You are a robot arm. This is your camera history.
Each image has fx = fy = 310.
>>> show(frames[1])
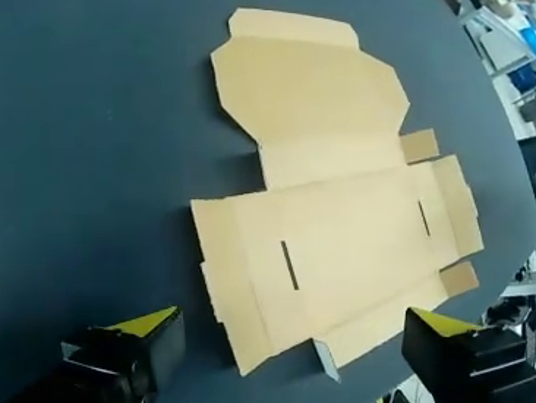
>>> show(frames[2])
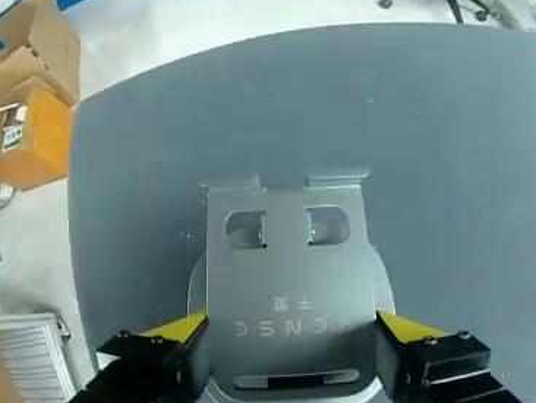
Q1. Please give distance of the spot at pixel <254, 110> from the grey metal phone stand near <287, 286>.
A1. 15.7 centimeters

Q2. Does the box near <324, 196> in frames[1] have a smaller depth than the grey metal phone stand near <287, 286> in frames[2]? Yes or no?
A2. no

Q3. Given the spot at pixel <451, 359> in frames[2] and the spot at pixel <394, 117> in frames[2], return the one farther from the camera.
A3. the spot at pixel <394, 117> in frames[2]

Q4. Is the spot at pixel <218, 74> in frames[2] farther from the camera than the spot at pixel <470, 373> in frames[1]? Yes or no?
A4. yes

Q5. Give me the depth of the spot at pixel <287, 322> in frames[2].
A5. 10.3 centimeters

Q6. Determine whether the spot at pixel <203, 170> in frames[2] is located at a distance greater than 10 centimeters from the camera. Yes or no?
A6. yes

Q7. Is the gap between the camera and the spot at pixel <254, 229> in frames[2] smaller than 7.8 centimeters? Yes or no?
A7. no

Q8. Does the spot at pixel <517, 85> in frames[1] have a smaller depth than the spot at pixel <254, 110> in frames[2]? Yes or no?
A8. no

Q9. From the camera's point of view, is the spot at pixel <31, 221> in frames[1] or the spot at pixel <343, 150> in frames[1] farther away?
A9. the spot at pixel <343, 150> in frames[1]

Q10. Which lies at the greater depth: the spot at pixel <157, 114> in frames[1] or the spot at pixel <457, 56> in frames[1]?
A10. the spot at pixel <457, 56> in frames[1]

